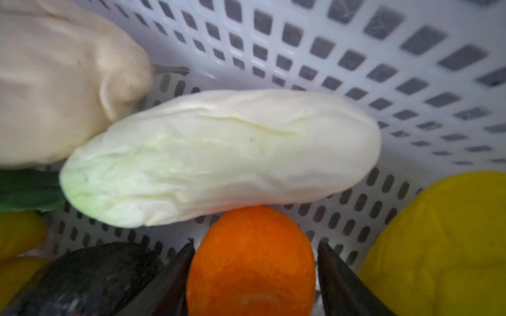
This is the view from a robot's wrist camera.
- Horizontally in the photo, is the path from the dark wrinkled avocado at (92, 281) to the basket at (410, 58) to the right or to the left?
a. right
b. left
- a
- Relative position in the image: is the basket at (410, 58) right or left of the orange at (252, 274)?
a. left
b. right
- b
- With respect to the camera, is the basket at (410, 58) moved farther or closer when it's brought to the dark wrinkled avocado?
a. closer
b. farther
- b
